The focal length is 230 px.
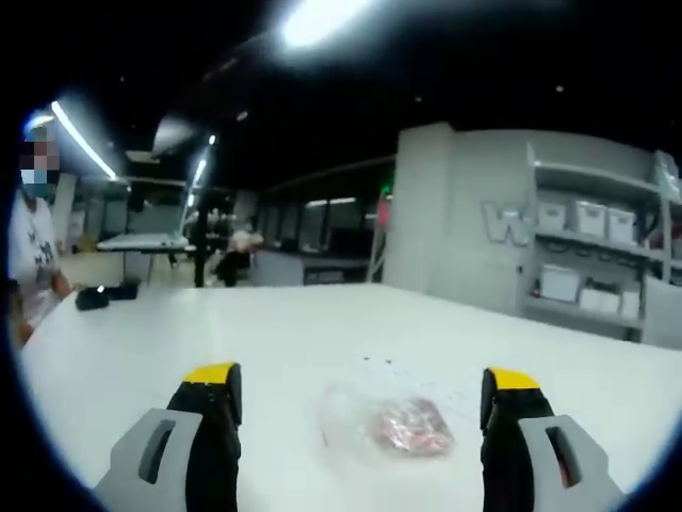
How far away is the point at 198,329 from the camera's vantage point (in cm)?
30.8

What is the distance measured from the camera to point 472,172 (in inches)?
87.53

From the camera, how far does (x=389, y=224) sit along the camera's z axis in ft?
9.08

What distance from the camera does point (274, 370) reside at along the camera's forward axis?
0.26m

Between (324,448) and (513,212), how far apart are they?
8.521 ft

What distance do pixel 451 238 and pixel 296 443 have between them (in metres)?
2.56

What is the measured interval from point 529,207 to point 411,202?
1402mm

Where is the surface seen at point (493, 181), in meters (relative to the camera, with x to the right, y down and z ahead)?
(1.565, -0.943, 2.070)

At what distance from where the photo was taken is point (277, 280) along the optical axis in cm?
235.5

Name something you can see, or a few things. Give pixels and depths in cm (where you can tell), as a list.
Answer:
- person (33,256)
- white table (266,352): 29.8 cm
- clear resealable bag (385,426)

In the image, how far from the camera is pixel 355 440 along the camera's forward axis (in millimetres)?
161

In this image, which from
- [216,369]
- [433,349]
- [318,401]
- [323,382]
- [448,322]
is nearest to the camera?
[216,369]

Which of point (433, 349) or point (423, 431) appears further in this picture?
point (433, 349)

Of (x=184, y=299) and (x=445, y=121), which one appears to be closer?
(x=184, y=299)

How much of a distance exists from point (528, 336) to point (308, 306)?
1.986 ft

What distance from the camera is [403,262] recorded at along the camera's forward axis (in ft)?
8.61

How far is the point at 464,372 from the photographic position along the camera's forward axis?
298mm

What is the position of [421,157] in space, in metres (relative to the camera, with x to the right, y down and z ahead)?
(0.827, -1.346, 2.497)
